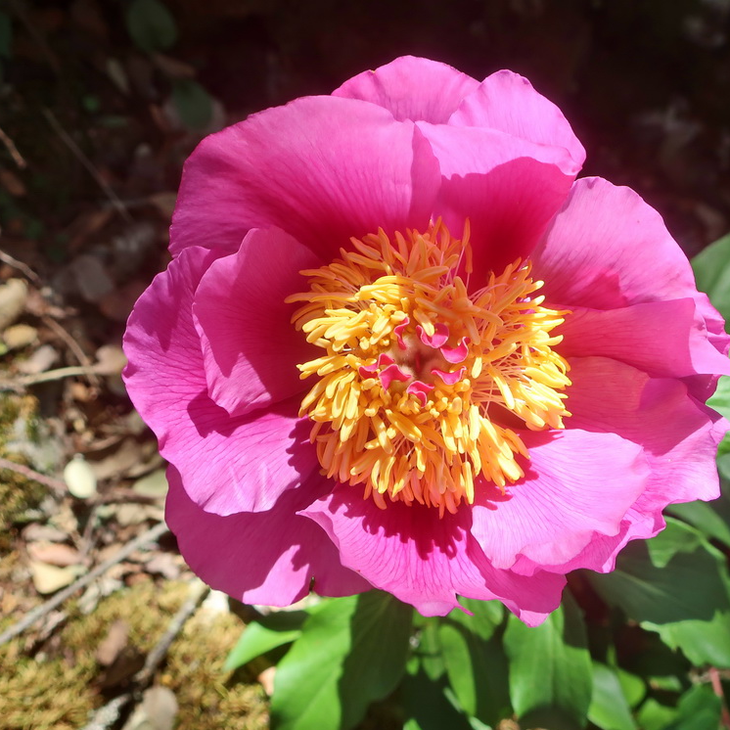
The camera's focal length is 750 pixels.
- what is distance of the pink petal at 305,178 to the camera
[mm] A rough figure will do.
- 123 millimetres.
